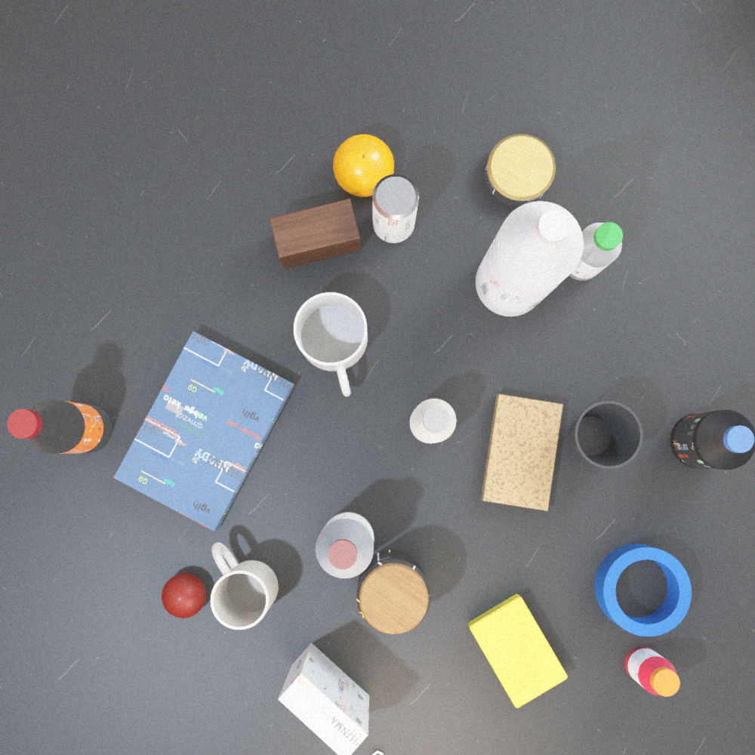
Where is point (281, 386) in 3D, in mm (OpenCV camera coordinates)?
(-118, 11, 1207)

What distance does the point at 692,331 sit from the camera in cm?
124.3

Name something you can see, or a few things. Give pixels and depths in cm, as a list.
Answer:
- bottle (528, 258): 98.4 cm

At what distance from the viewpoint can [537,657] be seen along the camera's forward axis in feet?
3.864

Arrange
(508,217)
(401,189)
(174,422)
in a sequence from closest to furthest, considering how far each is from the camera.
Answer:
(508,217)
(401,189)
(174,422)

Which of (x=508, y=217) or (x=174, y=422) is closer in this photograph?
(x=508, y=217)

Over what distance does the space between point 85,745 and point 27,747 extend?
0.071 meters

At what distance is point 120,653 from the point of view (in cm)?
121.1

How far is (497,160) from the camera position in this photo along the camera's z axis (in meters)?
1.223

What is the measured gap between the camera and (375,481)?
1.228 metres

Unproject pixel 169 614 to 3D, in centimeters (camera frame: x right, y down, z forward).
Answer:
(-25.7, 29.2, 121.5)

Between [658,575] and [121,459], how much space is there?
0.682 m

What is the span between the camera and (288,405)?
4.051 feet

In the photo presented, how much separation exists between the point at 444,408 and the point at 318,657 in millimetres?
338

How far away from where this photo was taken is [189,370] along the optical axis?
1.208 m

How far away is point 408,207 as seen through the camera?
3.668 ft

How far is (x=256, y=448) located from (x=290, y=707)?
1.024 feet

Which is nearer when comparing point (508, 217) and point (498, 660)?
point (508, 217)
